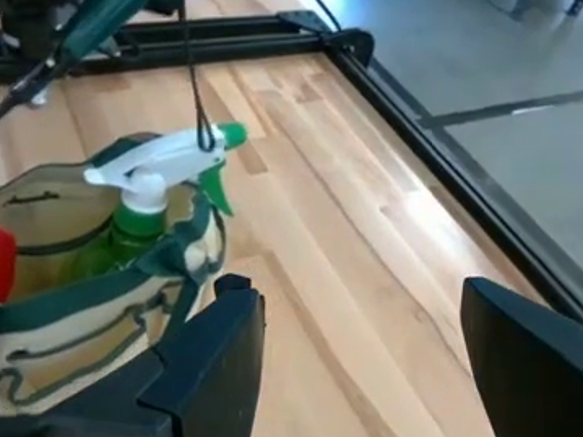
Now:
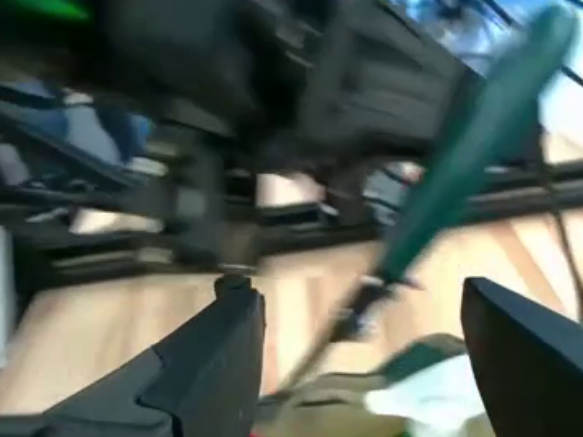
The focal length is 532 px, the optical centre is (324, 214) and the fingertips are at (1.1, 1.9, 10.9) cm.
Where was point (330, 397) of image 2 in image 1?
[44, 192]
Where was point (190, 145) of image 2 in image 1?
out of view
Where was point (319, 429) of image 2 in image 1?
[36, 222]
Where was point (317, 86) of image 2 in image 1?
out of view
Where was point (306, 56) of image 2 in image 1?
out of view
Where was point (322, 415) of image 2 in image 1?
[38, 210]
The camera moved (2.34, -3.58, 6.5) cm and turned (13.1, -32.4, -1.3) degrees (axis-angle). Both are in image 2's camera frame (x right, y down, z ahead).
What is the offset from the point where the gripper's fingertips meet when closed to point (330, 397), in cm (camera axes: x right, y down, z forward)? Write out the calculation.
In image 1: (44, 192)
Lens distortion: small
With the camera's turn undone = (44, 192) rotated by (-13.1, 32.4, 1.3) degrees = (366, 311)
Shift in y = 311 - 397 = -86 px
Pixels from centre = 311 - 214 = 97 px
Depth = (focal length × move down - pixels from centre × move ahead) / shift = (532 × (-3.58) - 97 × 6.5) / (-86) = (-1904.56 - 630.5) / (-86) = -2535.06 / (-86) = 29.5 cm
Right of the camera = (x - centre x) × depth / focal length = (330 - 324) × 29.5 / 532 = 0.3 cm
Down from the camera = (y - centre y) × depth / focal length = (397 - 214) × 29.5 / 532 = 10.1 cm
Offset = (right, down, depth) - fingertips = (0.3, 10.1, 29.5) - (1.1, 1.9, 10.9) = (-0.8, 8.2, 18.6) cm
Between the fingers? no
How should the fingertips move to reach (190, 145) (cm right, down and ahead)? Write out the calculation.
In image 1: out of view, so can't triangulate
Depth by eye ≈ 17.6 cm
Right of the camera = (x - centre x) × depth / focal length = (190 - 324) × 17.6 / 532 = -4.4 cm
Down from the camera = (y - centre y) × depth / focal length = (145 - 214) × 17.6 / 532 = -2.3 cm
Offset = (right, down, depth) - fingertips = (-4.4, -2.3, 17.6) - (1.1, 1.9, 10.9) = (-5.5, -4.2, 6.7) cm
Between the fingers? no
